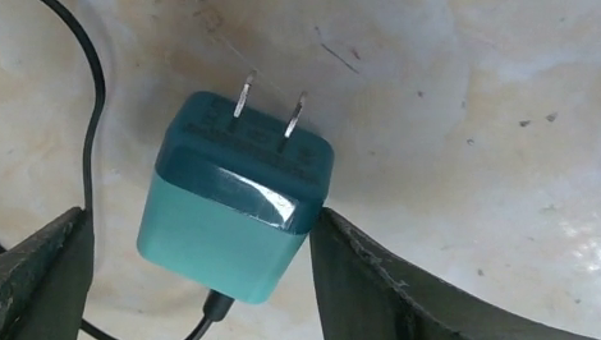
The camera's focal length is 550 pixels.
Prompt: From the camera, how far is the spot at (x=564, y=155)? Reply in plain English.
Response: Its depth is about 5.6 inches.

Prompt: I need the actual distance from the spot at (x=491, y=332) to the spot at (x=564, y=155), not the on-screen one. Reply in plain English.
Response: ~3.1 inches

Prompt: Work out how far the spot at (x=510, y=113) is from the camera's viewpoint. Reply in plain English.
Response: 5.5 inches or so.

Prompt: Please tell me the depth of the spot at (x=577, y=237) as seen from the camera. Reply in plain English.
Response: Approximately 6.1 inches.

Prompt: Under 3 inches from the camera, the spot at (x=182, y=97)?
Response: Nope

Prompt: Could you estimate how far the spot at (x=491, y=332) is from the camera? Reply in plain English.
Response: Estimated at 3.1 inches.

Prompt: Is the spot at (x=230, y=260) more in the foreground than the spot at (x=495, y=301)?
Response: Yep

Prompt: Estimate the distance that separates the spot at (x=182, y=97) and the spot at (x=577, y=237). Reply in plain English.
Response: Approximately 4.3 inches.

